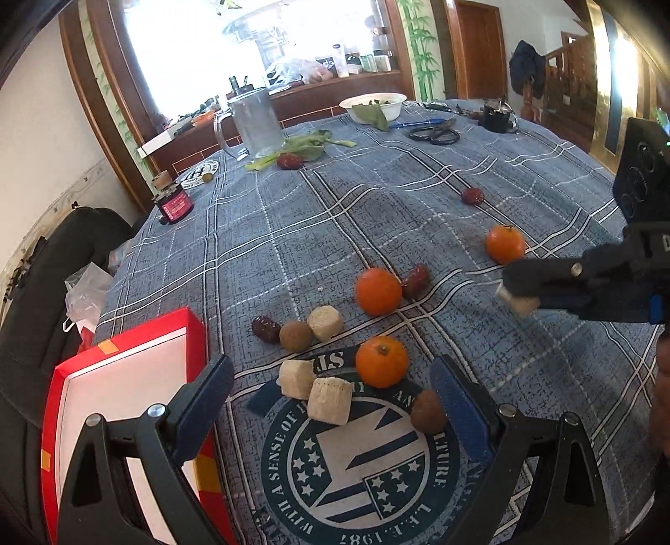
Which one is farther, camera-wise: point (135, 278) or point (393, 201)?
point (135, 278)
Which one is farther, camera-wise: point (387, 230) or point (391, 68)?
point (391, 68)
Which one is farther, camera-wise: point (455, 400) or point (179, 252)?
point (179, 252)
What's the depth to point (384, 262) in centimeters?
21.2cm
Please estimate how far point (393, 201) lies from point (384, 262). Measure in centimeters.
7.4cm
